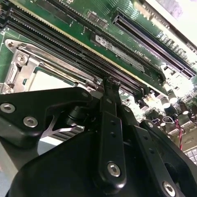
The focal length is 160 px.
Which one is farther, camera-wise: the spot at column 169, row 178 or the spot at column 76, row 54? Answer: the spot at column 76, row 54
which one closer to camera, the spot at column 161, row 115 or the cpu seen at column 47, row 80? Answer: the cpu seen at column 47, row 80
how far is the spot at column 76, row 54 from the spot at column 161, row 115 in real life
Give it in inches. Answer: 4.9 in
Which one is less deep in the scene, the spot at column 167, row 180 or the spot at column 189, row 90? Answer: the spot at column 167, row 180
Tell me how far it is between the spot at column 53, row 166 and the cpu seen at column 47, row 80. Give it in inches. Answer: 4.1 in
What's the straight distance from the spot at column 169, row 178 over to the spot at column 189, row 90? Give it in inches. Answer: 5.0 in
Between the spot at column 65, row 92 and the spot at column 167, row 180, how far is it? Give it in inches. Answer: 2.9 in
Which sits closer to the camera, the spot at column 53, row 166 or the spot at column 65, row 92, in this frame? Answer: the spot at column 53, row 166
